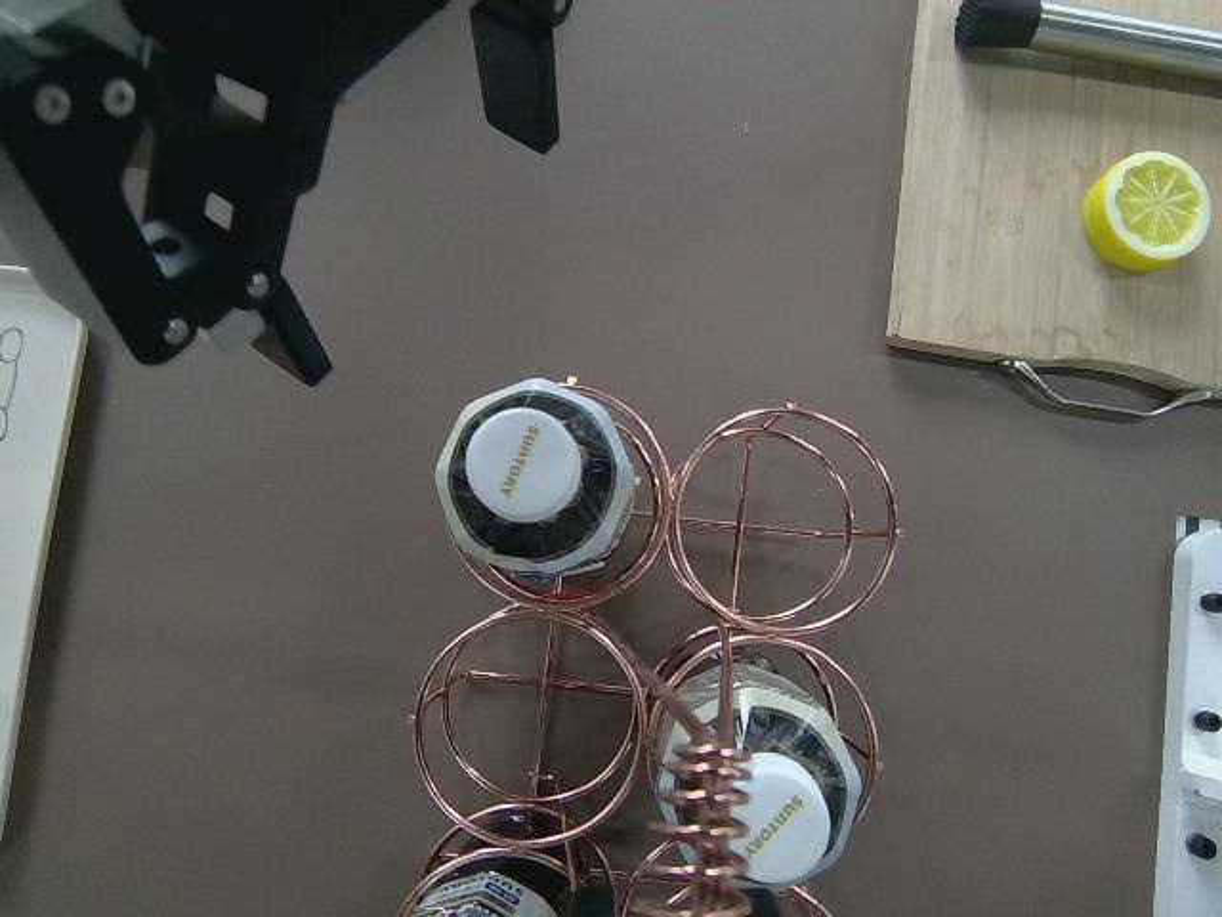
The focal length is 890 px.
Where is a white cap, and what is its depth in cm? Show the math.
Position in the image: (524, 459)
Opposite edges: (483, 423), (565, 506)
Size in the image = √((565 - 483)² + (506 - 423)²) = 117 px
True size ≈ 3.4 cm
Distance from the camera = focal length × true size / size in the image = 890 × 3.4 / 117 = 25.9 cm
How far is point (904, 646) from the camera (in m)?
0.456
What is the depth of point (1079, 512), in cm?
46.9
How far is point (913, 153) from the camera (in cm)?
48.5
